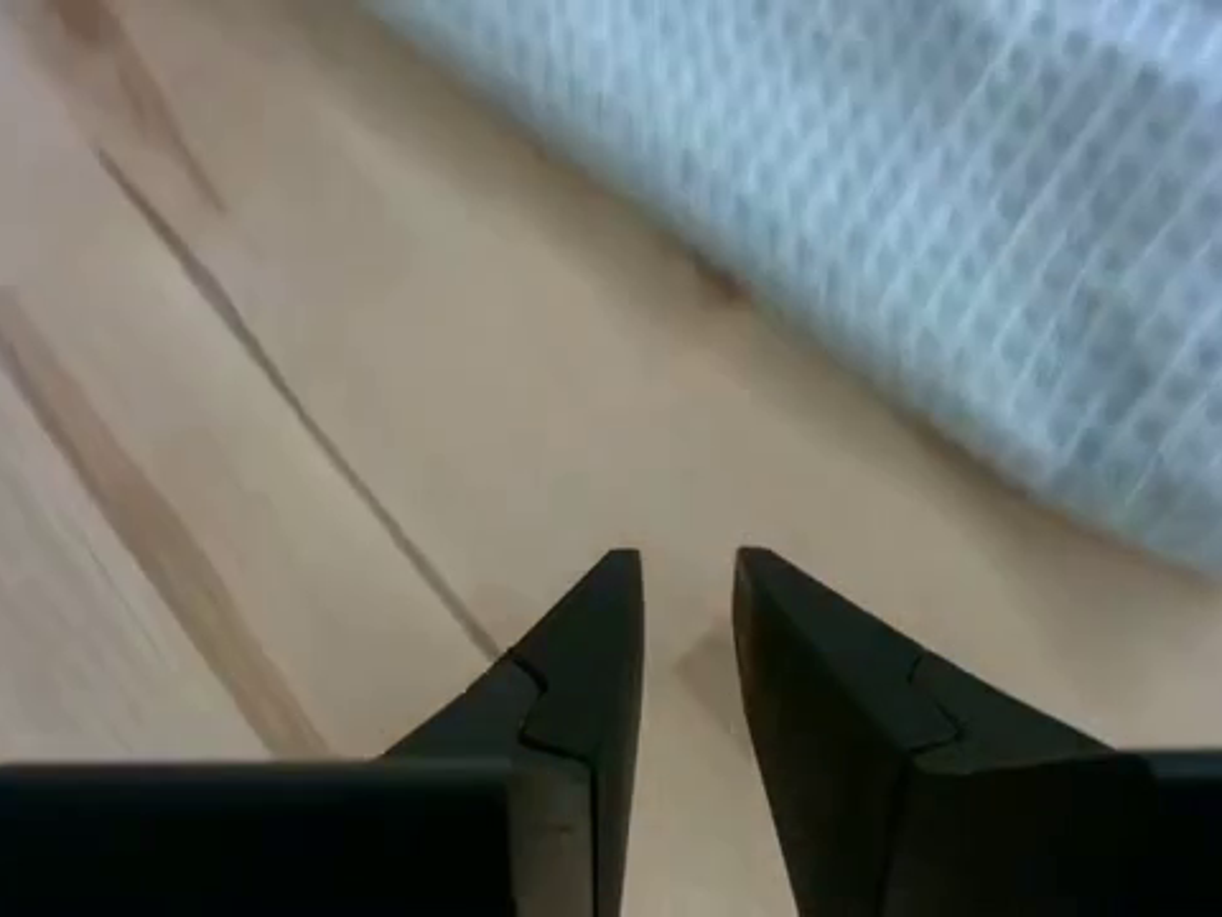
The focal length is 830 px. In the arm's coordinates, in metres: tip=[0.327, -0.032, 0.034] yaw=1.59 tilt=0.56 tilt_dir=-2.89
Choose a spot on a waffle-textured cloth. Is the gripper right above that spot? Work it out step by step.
Waffle-textured cloth: at (1078, 205)
Where the gripper would land: (716, 599)
Offset right in the picture: about 0.063 m
Offset up in the picture: about 0.066 m
Picture right, in the arm's axes = (cos(yaw), sin(yaw)) = (cos(1.59), sin(1.59)) = (-0.019, 1.000)
Picture up, in the arm's axes = (-sin(yaw), cos(yaw)) = (-1.000, -0.019)
Move = offset right * picture right + offset up * picture up = 0.063 * (-0.019, 1.000) + 0.066 * (-1.000, -0.019) = (-0.067, 0.062) m
New position = tip + move = (0.327, -0.032) + (-0.067, 0.062) = (0.260, 0.030) m
Distance to move = sqrt((-0.067)^2 + 0.062^2) = 0.091 m
Lined up (within 0.02 m)? 0.091 >= 0.02, so no
